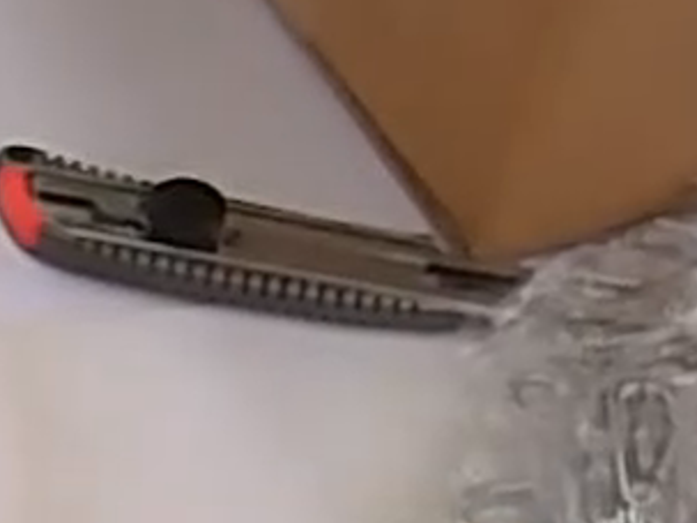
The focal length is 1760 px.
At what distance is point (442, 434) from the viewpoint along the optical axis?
451 millimetres

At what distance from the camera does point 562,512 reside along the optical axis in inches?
16.92

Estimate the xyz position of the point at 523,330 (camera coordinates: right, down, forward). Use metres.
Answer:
(0.046, 0.018, 0.478)

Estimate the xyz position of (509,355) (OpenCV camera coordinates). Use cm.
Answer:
(4.2, 2.5, 47.3)

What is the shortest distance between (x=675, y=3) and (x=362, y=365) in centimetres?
14.7

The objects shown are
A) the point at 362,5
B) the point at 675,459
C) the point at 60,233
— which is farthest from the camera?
the point at 362,5

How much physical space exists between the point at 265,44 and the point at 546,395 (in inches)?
5.73

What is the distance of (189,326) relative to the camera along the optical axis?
47.3cm

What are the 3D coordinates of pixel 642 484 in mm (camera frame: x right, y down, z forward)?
(69, 53, 427)

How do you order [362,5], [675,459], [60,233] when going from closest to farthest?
[675,459] → [60,233] → [362,5]

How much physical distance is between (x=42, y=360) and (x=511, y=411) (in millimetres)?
121

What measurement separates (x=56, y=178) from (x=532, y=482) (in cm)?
15.3

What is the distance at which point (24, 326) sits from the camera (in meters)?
0.462

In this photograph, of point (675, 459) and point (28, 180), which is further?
point (28, 180)

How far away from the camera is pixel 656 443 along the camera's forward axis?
43.6 cm

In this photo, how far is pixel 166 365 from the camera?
457mm

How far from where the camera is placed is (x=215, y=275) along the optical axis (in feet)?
1.534

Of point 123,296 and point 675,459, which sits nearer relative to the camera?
point 675,459

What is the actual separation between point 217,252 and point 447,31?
116mm

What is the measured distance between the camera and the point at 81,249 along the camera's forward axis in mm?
473

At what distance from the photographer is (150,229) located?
0.476 m

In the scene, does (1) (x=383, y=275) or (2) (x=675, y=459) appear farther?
(1) (x=383, y=275)

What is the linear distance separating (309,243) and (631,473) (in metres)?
0.110
